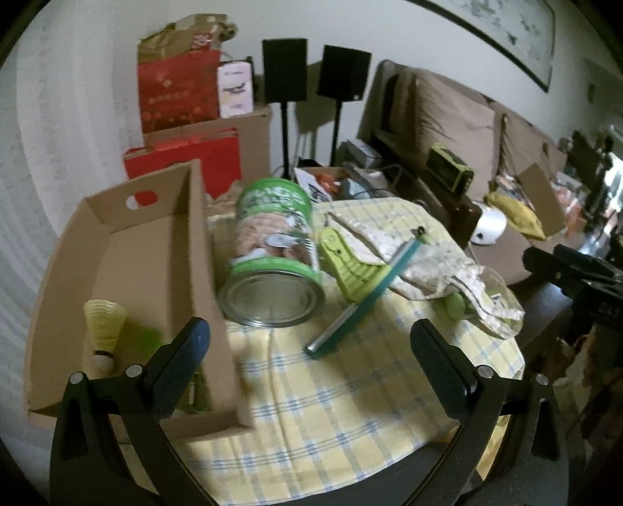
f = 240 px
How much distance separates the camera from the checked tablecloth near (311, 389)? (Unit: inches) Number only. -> 8.0
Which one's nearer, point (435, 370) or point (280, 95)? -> point (435, 370)
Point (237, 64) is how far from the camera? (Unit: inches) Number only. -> 19.2
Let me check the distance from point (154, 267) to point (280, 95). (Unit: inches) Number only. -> 25.1
